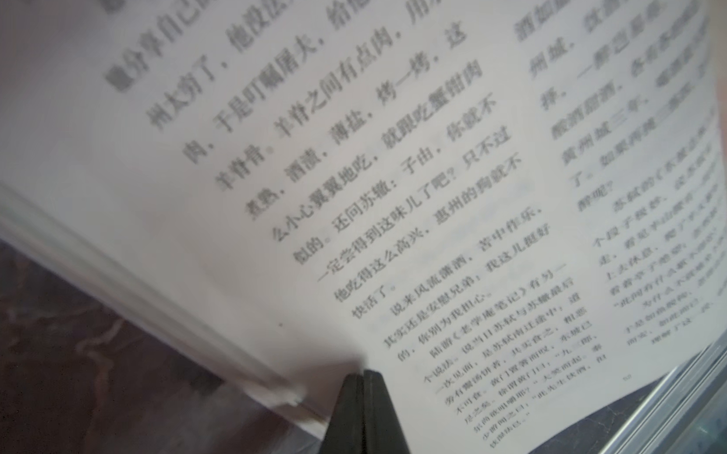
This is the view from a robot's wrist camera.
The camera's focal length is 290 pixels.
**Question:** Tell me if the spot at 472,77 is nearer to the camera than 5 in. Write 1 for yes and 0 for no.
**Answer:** 1

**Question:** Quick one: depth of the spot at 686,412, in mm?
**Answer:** Estimated at 211 mm.

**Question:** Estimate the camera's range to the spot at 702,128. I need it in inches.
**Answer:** I'd say 3.4 in.

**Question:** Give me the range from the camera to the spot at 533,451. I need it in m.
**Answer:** 0.157 m from the camera.

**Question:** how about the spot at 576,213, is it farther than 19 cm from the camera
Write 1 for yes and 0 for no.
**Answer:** 0

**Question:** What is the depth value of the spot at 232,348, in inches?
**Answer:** Maybe 3.4 in.

